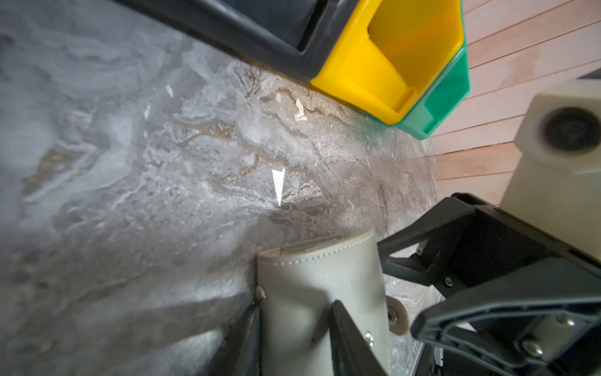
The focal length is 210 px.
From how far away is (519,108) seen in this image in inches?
18.91

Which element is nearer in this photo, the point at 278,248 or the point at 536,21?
the point at 278,248

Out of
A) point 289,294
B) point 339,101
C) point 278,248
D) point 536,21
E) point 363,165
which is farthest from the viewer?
point 536,21

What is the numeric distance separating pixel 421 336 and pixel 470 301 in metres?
0.027

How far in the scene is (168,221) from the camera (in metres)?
0.076

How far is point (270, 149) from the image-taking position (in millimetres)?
114

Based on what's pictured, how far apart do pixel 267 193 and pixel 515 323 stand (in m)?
0.145

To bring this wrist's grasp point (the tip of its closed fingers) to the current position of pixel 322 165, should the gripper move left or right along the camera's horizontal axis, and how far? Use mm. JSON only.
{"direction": "right", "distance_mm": 21}

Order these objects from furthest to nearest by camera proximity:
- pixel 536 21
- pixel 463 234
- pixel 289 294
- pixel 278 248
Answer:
pixel 536 21
pixel 463 234
pixel 278 248
pixel 289 294

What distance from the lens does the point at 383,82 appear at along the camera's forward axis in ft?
0.445

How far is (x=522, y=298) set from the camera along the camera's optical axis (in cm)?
9.4

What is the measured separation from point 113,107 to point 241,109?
49mm

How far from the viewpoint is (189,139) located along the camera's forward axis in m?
0.083

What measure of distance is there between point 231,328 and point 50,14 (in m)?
0.112

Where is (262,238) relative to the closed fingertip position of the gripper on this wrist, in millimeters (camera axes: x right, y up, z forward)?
(-15, 30, 12)

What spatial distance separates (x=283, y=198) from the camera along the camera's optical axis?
0.119 meters

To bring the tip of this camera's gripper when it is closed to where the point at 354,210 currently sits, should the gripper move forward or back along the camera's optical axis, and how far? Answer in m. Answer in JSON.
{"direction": "forward", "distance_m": 0.086}

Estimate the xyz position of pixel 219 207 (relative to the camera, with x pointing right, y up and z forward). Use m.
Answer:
(-0.032, -0.005, 0.090)

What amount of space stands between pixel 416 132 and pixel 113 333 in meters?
0.274

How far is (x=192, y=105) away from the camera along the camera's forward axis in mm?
85

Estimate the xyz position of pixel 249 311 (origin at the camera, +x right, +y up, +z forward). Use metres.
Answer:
(-0.018, -0.044, 0.085)

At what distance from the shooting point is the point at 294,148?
12.8 cm

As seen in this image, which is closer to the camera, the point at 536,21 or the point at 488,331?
the point at 488,331

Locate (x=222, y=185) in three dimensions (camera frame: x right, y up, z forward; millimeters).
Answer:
(-31, 4, 92)

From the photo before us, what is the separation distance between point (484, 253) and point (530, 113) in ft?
0.268

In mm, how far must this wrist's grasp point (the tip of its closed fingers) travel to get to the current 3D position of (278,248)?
31

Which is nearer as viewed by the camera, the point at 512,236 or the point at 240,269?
the point at 240,269
